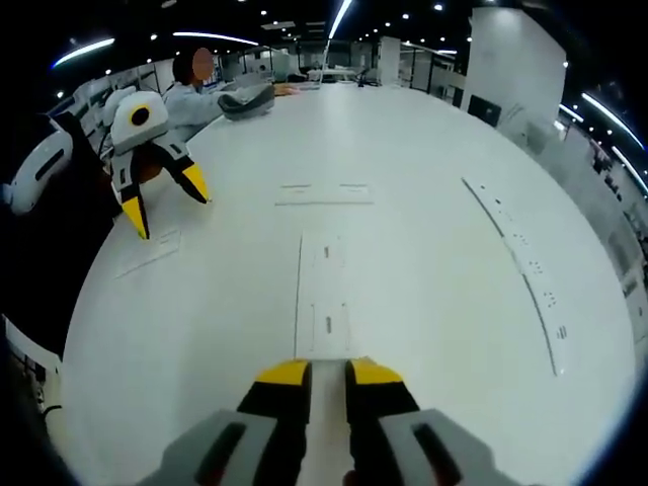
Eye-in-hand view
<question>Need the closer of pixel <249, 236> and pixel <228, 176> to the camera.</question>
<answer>pixel <249, 236></answer>
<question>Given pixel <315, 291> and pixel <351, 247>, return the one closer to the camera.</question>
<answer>pixel <315, 291></answer>
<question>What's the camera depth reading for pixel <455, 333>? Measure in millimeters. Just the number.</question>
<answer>129</answer>
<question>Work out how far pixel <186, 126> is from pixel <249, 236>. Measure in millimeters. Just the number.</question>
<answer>1007</answer>
